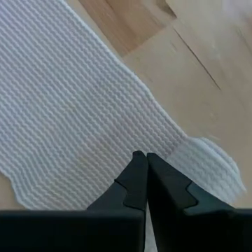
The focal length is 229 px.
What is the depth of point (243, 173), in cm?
14.9
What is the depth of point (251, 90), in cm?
15.1
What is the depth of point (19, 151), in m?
0.14
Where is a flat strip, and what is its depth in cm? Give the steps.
Pixel: (47, 91)
Opposite edges: (2, 173), (114, 54)
Size in pixels = √((114 - 2)² + (173 - 54)²) = 163 px
Physical size ≈ 10.4 cm
Distance from the camera = focal length · physical size / size in pixels = 229 · 10.4 / 163 = 14.6 cm
